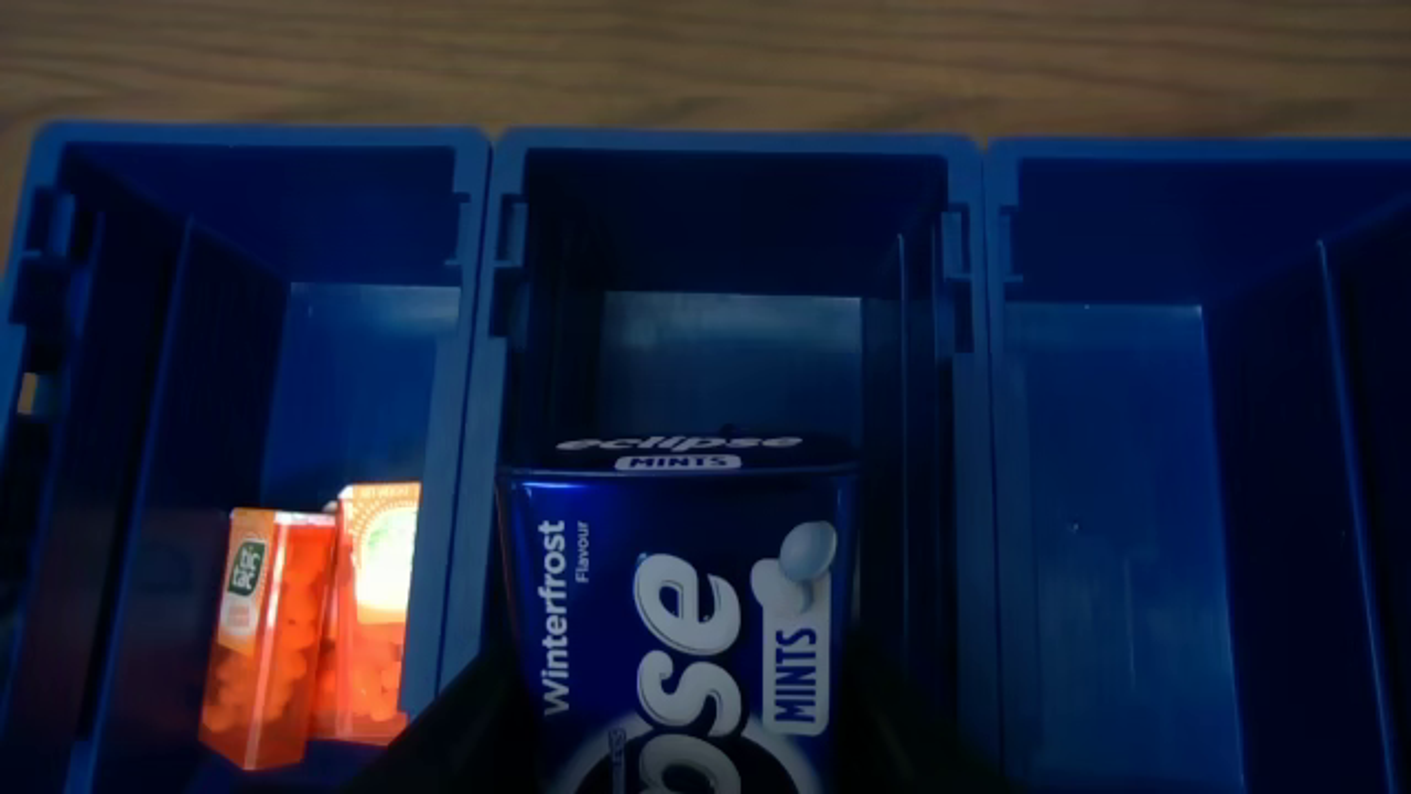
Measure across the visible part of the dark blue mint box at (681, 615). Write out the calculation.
Physical size ≈ 3.5 cm
Edge pixels: (514, 615), (849, 615)
Size in pixels = 849 - 514 = 335 px
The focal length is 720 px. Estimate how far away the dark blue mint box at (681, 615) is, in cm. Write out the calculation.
Depth = focal length × physical size / size in pixels = 720 × 3.5 / 335 = 7.5 cm
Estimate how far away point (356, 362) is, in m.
0.221
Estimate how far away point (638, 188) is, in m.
0.164
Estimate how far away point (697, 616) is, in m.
0.075
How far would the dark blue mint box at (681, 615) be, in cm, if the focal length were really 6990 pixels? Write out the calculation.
Depth = focal length × physical size / size in pixels = 6990 × 3.5 / 335 = 73.0 cm
